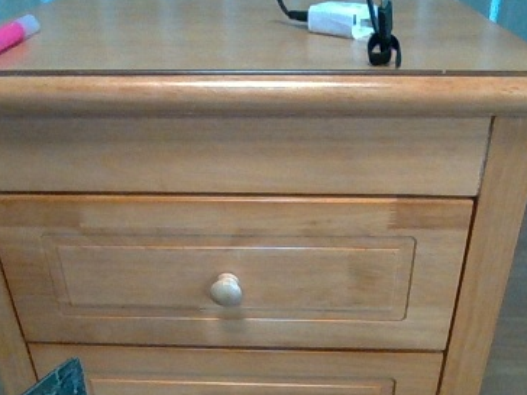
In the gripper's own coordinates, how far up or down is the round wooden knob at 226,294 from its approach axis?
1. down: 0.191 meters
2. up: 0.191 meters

1. down: 0.191 meters

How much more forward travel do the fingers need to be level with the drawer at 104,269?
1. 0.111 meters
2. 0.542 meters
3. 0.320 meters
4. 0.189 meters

3. 0.320 meters

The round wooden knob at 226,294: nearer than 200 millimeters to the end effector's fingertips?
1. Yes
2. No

2. No

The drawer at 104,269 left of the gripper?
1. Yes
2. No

1. Yes

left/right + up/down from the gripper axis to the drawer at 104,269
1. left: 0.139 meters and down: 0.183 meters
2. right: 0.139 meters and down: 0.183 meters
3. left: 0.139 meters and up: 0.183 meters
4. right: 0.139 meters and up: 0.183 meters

1. left: 0.139 meters and down: 0.183 meters

